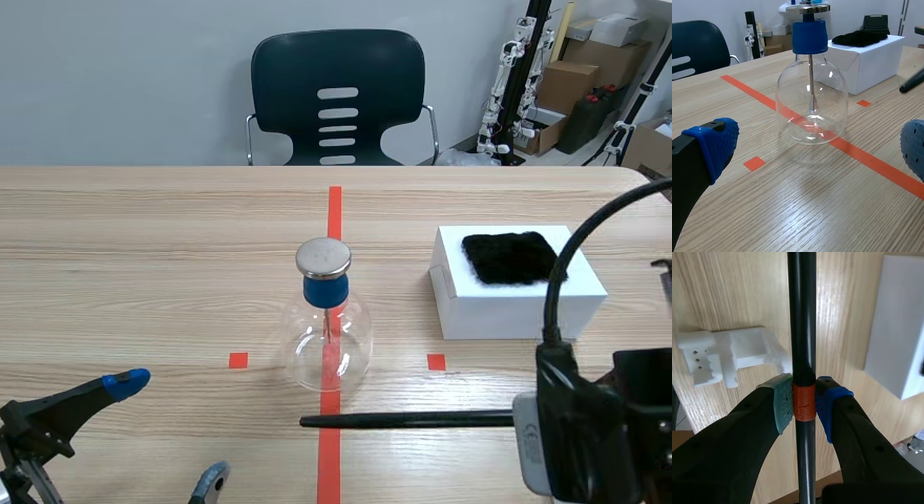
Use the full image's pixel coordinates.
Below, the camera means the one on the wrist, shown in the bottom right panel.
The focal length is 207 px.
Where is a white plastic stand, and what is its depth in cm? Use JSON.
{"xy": [732, 354], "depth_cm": 17.8}
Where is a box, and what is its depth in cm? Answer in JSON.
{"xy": [900, 331], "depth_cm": 22.8}
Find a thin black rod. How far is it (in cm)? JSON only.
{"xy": [802, 315], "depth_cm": 8.9}
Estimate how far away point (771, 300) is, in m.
0.199
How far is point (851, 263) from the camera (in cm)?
21.5
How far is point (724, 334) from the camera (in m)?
0.189
